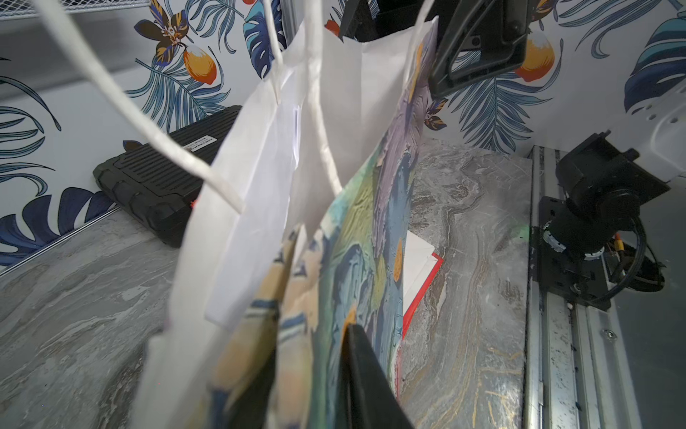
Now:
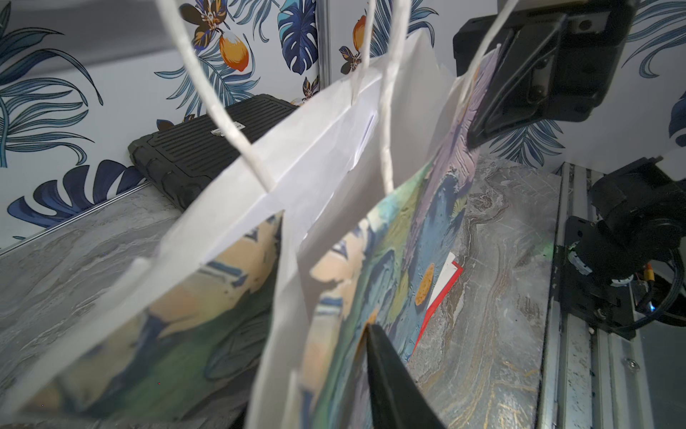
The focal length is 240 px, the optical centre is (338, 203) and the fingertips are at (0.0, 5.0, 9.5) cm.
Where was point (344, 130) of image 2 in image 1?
[280, 130]
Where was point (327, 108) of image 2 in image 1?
[261, 111]
